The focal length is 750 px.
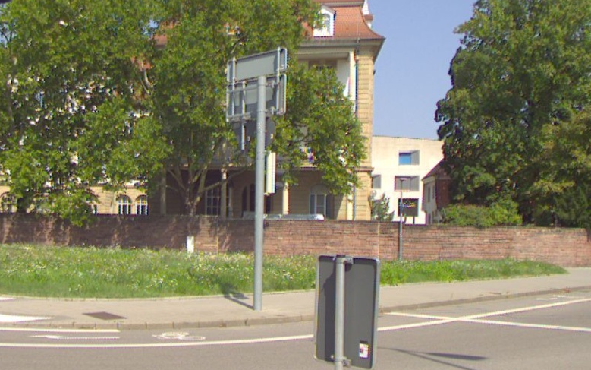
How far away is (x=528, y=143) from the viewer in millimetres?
57663

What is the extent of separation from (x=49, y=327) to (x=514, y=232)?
38858 millimetres

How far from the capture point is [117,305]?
1430 cm

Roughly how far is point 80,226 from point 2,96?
8.85 m

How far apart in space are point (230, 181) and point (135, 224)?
38.6ft

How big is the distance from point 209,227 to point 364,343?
33472 mm

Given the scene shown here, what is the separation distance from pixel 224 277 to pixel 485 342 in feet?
28.4

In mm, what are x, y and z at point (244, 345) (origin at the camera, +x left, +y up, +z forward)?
(726, -2182, 10625)

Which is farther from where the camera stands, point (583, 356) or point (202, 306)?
point (202, 306)

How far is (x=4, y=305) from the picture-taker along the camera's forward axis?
1338 cm

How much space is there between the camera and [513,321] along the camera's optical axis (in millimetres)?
15535

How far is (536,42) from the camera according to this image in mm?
56951

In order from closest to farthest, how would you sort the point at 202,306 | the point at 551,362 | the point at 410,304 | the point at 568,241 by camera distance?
the point at 551,362, the point at 202,306, the point at 410,304, the point at 568,241

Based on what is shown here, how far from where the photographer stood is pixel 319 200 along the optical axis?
57916mm

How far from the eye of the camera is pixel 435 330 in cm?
1341

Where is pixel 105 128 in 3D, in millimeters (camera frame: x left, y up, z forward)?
(10227, 2976, 39806)

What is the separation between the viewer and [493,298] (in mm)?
21478

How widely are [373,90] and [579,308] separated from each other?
4029 centimetres

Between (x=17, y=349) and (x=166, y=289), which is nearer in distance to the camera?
(x=17, y=349)

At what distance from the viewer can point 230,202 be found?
181ft

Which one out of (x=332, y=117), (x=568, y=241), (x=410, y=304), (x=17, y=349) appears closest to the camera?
(x=17, y=349)

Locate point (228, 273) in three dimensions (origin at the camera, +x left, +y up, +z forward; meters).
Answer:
(1.80, -2.28, 20.12)

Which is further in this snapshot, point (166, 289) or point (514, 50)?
point (514, 50)
